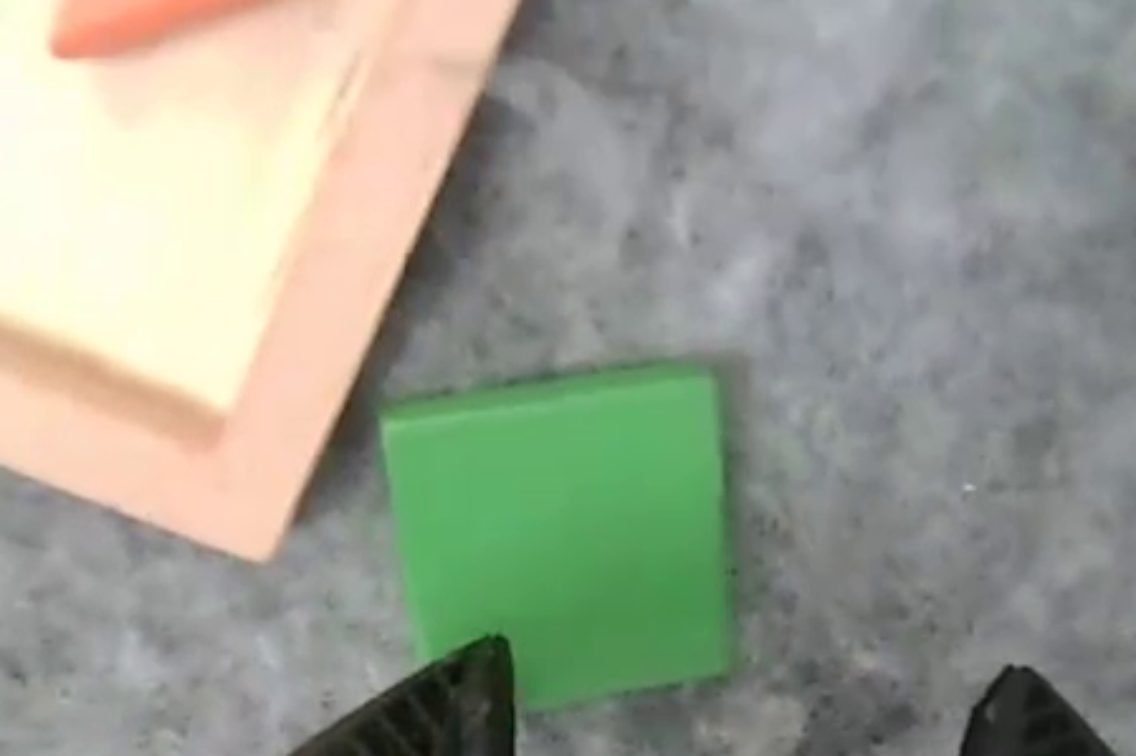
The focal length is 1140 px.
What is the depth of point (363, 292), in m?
0.112
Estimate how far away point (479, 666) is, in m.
0.119
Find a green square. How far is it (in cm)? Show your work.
Pixel: (560, 522)
Opposite edges: (401, 565), (728, 515)
Apparent size = sqrt((728 - 401)^2 + (565 - 515)^2) = 331 px
Actual size: about 3.6 cm
Depth = focal length * actual size / apparent size = 1140 * 3.6 / 331 = 12.4 cm
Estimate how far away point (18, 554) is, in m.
0.126
